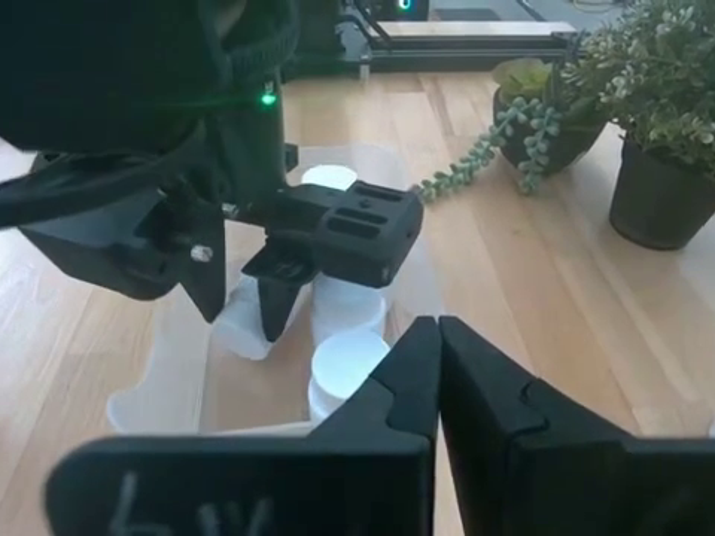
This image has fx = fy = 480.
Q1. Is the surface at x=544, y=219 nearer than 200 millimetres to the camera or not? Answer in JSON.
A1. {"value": false}

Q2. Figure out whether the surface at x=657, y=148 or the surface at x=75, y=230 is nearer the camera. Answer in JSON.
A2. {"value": "surface at x=75, y=230"}

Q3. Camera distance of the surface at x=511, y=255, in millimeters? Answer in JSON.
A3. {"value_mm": 361}

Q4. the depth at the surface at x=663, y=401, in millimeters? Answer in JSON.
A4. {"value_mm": 268}

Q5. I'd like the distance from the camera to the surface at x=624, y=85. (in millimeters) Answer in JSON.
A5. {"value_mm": 268}

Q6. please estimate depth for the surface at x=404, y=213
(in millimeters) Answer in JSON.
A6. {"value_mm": 197}

